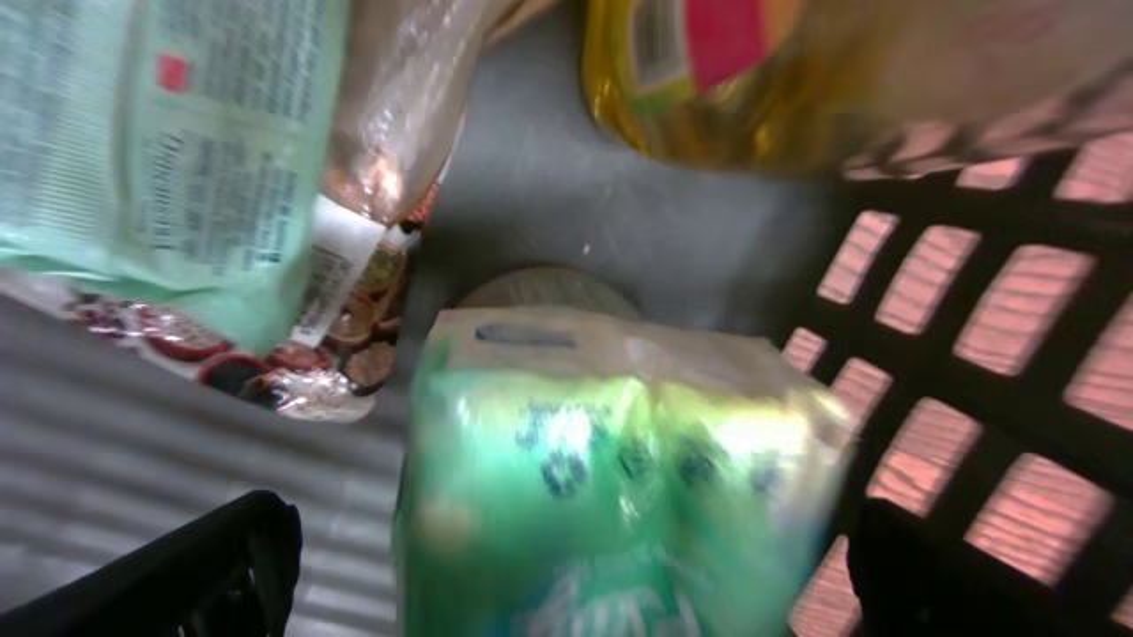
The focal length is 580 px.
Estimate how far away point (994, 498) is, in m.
0.105
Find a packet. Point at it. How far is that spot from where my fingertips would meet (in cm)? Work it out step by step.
Where the fingertips would meet: at (563, 523), depth ≈ 9.5 cm
Packet: at (627, 459), depth ≈ 6.3 cm
Ahead = object depth − fingertip depth = 6.3 − 9.5 = -3.2 cm
Right of the fingertips ≈ 0.7 cm
Down from the fingertips ≈ -1.8 cm
Total distance = √(ahead² + right² + down²) = √((-3.2)² + 0.7² + (-1.8)²) = 3.7 cm
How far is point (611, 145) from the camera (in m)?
0.161
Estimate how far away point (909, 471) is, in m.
0.122
